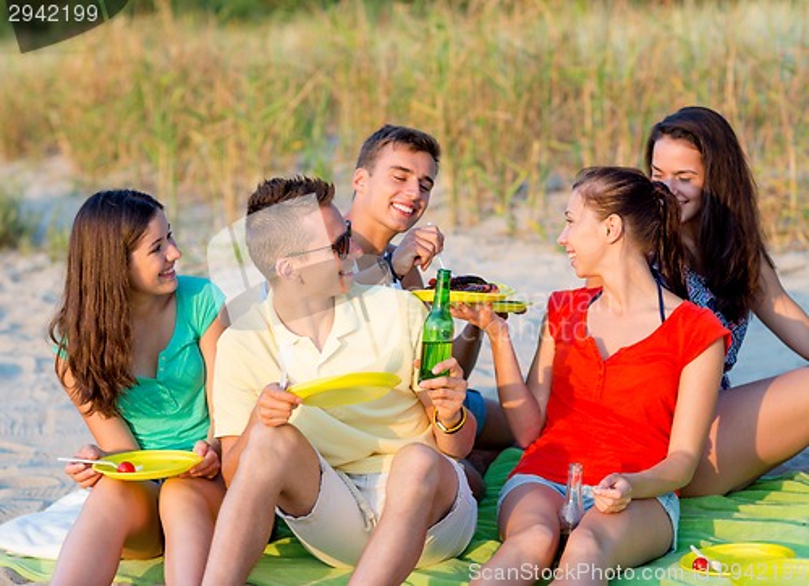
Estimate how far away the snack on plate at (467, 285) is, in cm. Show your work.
Edge pixels: (428, 281), (497, 286)
True span ~ 21.5 cm
Span in the image = sqrt((497 - 428)**2 + (286 - 281)**2) = 69 px
Focal length ~ 1200 px
Depth = focal length * true span / span in the image = 1200 * 21.5 / 69 = 373.9 cm
